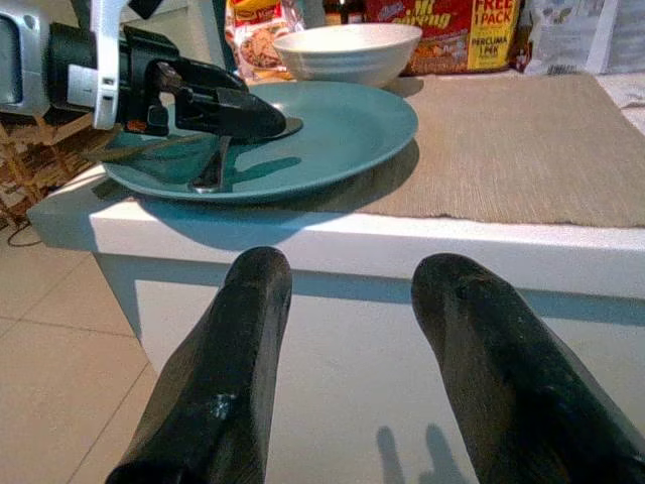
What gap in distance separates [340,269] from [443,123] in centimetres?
19.4

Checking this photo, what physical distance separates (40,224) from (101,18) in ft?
0.504

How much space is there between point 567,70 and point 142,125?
1.439ft

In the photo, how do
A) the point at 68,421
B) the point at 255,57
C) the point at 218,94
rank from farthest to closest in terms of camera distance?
the point at 68,421
the point at 255,57
the point at 218,94

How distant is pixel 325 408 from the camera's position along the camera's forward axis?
37.7 centimetres

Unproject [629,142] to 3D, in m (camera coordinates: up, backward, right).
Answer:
(0.070, -0.293, 0.221)

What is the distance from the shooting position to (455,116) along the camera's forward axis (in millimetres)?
376

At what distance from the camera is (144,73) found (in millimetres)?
248

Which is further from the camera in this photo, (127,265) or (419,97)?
(419,97)

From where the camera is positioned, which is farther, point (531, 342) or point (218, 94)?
point (218, 94)

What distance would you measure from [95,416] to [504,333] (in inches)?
43.52

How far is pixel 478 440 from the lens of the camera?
0.237 ft

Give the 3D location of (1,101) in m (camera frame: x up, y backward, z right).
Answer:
(0.073, -0.216, -0.170)

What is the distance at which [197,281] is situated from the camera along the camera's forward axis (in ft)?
1.003

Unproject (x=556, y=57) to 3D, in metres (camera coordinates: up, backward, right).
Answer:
(0.197, -0.442, 0.255)

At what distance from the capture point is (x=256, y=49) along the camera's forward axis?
528mm

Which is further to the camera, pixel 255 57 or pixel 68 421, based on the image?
pixel 68 421

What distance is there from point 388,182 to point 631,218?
0.449 ft

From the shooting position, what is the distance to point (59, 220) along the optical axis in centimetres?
28.7

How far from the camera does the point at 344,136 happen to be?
325 millimetres

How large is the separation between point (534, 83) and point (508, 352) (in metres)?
0.458

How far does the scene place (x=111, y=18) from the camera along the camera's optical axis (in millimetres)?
227

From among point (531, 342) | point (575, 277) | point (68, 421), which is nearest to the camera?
point (531, 342)
